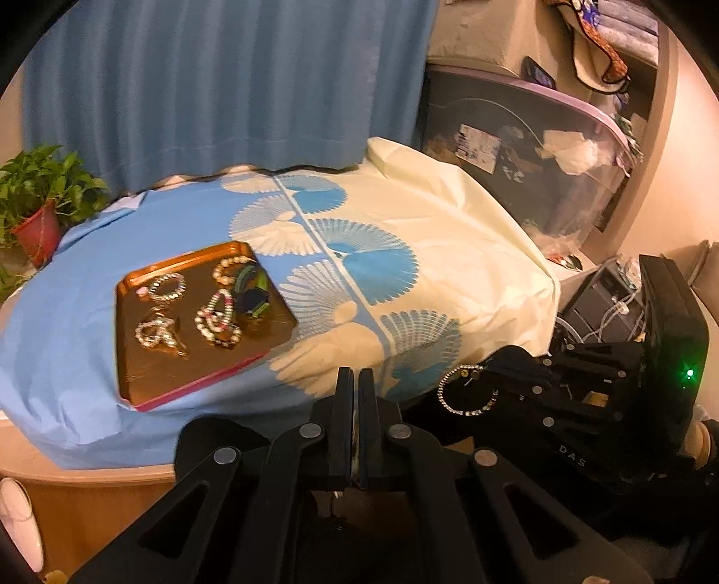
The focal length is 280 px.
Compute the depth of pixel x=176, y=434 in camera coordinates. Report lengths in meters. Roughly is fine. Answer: 0.28 m.
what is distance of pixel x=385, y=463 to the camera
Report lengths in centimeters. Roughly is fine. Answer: 7 cm.
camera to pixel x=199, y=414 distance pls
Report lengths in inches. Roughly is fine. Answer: 11 in.
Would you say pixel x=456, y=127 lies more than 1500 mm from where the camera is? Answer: No.
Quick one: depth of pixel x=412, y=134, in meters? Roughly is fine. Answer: 0.78 m.
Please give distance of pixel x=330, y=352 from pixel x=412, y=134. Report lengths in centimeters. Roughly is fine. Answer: 80 cm.
